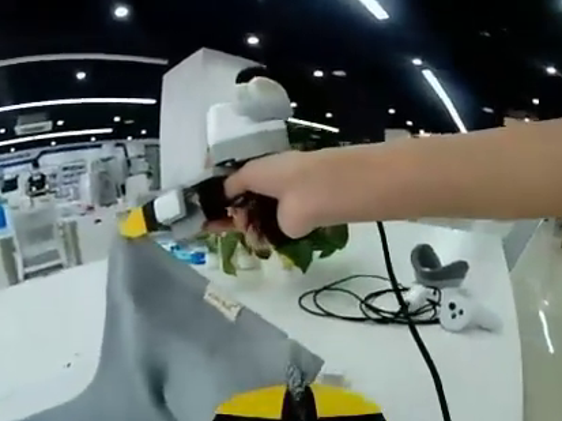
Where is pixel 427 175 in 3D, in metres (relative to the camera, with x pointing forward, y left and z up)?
(0.151, -0.083, 0.023)

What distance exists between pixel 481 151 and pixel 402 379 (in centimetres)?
33.7

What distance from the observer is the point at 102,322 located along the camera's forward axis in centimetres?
48.4

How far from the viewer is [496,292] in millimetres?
586

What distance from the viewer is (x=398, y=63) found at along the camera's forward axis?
3.776m

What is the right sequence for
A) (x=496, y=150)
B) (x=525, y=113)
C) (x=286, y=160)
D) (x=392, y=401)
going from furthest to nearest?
(x=525, y=113)
(x=392, y=401)
(x=286, y=160)
(x=496, y=150)

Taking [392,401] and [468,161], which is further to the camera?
[392,401]

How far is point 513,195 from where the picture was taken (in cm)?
12.5

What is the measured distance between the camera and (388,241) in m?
1.152

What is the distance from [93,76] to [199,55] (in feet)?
6.459

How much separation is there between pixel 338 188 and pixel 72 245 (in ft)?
8.902

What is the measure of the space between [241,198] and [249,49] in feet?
13.162

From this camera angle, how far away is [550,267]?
2.722 metres

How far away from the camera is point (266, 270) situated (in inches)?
30.39

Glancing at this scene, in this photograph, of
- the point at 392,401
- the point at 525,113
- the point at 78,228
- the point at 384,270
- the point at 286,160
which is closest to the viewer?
the point at 286,160

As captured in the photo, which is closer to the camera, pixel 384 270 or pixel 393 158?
pixel 393 158

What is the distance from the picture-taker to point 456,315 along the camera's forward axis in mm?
438

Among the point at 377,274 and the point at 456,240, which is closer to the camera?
the point at 377,274

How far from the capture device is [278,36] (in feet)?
10.704

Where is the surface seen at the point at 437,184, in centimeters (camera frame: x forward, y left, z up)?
(14.9, -8.9, 1.8)

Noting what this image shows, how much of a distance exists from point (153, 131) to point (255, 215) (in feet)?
20.633

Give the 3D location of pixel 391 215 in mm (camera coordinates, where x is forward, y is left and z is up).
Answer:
(174, -69, -2)

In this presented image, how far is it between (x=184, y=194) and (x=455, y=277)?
0.630m
